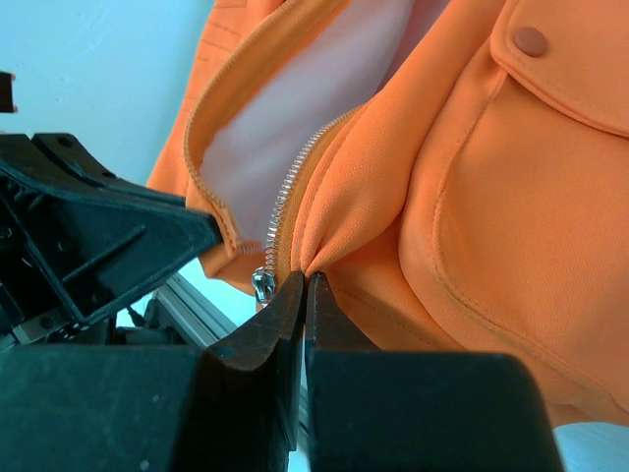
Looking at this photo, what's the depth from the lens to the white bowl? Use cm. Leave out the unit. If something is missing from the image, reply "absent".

absent

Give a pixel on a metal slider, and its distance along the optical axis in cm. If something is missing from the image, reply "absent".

<262, 285>, 15.2 centimeters

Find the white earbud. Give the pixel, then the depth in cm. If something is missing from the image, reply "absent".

absent

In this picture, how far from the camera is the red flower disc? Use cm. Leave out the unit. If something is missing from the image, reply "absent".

absent

